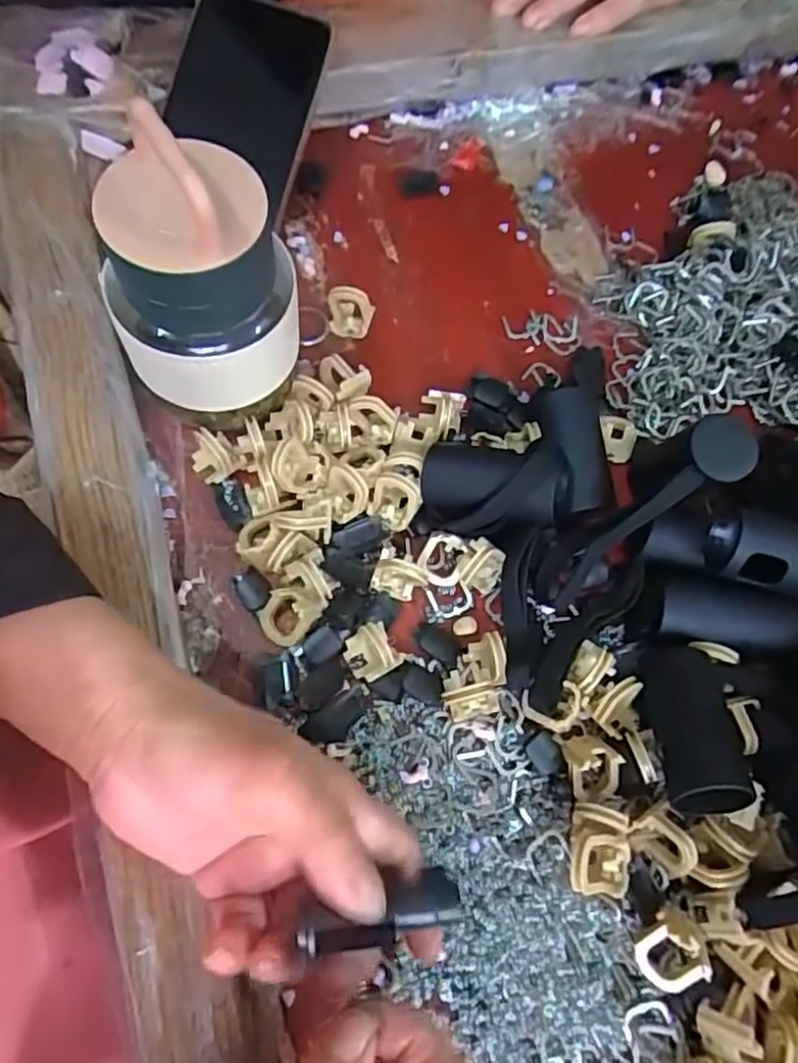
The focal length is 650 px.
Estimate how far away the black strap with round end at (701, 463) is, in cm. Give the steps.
Endpoints: (554, 601), (759, 448)
Real span ≈ 11.1 cm
Span in the image = √((759 - 554)² + (601 - 448)²) = 256 px
Depth = focal length · real span / span in the image = 650 · 11.1 / 256 = 28.2 cm
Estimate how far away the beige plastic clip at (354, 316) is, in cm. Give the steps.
Endpoints: (351, 286), (351, 340)
Real span ≈ 2.8 cm
Span in the image = 340 - 286 = 54 px
Depth = focal length · real span / span in the image = 650 · 2.8 / 54 = 33.7 cm
